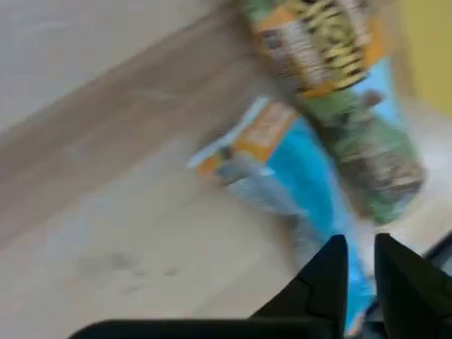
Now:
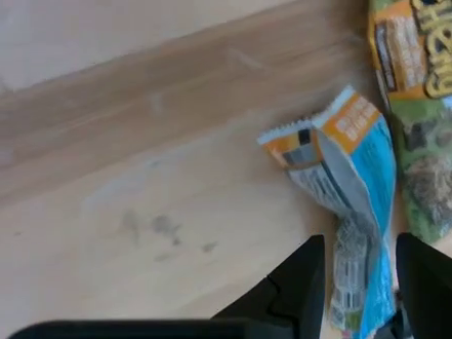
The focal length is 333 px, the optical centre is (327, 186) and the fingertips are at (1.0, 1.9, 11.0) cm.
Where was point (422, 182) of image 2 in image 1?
[360, 168]
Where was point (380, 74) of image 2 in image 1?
[285, 78]
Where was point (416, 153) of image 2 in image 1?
[344, 143]
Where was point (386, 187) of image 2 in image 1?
[316, 183]
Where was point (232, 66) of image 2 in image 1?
[140, 101]
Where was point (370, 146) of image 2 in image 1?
[289, 148]
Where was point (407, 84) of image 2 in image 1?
[311, 82]
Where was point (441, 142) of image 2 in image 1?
[362, 128]
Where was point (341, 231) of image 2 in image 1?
[296, 229]
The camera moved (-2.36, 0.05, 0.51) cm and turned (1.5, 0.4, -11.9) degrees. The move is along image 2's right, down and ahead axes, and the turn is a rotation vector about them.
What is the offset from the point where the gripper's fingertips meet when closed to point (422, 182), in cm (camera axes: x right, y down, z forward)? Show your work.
Same point in image 1: (360, 168)
Lens distortion: small
Without the rotation = (360, 168) rotated by (-1.5, -0.4, 11.9) degrees = (360, 184)
Disparity in x = 360 − 422 = -62 px
Pixels from centre = 360 − 327 = 33 px
Depth = (focal length × move right − pixels from centre × move ahead) / disparity = (333 × (-2.36) − 33 × 0.51) / (-62) = (-785.88 − 16.83) / (-62) = -802.71 / (-62) = 12.9 cm
Right of the camera = (x − centre x) × depth / focal length = (422 − 327) × 12.9 / 333 = 3.7 cm
Down from the camera = (y − centre y) × depth / focal length = (182 − 186) × 12.9 / 333 = -0.2 cm
From the fingertips = (right, down, depth) − fingertips = (3.7, -0.2, 12.9) − (1.0, 1.9, 11.0) = (2.7, -2.1, 1.9) cm
Would closing now pinch that exact spot? no
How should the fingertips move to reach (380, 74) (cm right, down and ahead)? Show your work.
Same point in image 1: (285, 78)
Lens distortion: small
Without the rotation = (285, 78) rotated by (-1.5, -0.4, 11.9) degrees = (305, 81)
Disparity in x = 305 − 380 = -75 px
Pixels from centre = 305 − 327 = -22 px
Depth = (focal length × move right − pixels from centre × move ahead) / disparity = (333 × (-2.36) − (-22) × 0.51) / (-75) = (-785.88 − (-11.22)) / (-75) = -774.66 / (-75) = 10.3 cm
Right of the camera = (x − centre x) × depth / focal length = (380 − 327) × 10.3 / 333 = 1.6 cm
Down from the camera = (y − centre y) × depth / focal length = (74 − 186) × 10.3 / 333 = -3.5 cm
From the fingertips = (right, down, depth) − fingertips = (1.6, -3.5, 10.3) − (1.0, 1.9, 11.0) = (0.6, -5.4, -0.7) cm
Would closing now pinch that exact spot? no
